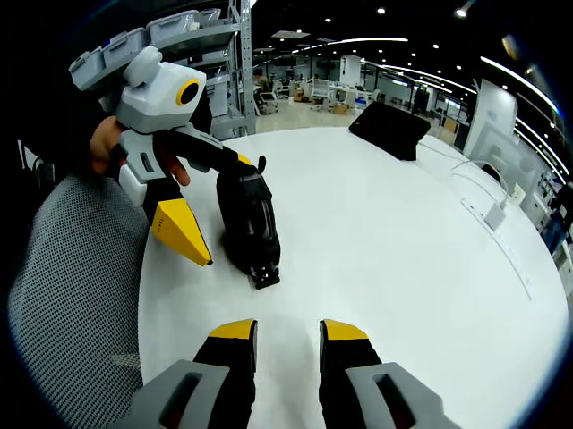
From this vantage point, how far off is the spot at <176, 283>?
I'd estimate 17.9 cm.
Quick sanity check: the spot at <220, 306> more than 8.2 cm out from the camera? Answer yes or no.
Yes.
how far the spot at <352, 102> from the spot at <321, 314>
Just about 415.1 cm.
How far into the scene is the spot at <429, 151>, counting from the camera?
Somewhere near 45.5 cm.
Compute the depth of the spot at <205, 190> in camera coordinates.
That's 31.0 cm.
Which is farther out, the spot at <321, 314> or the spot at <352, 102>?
The spot at <352, 102>, by depth.
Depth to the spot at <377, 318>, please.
I'd say 14.4 cm.
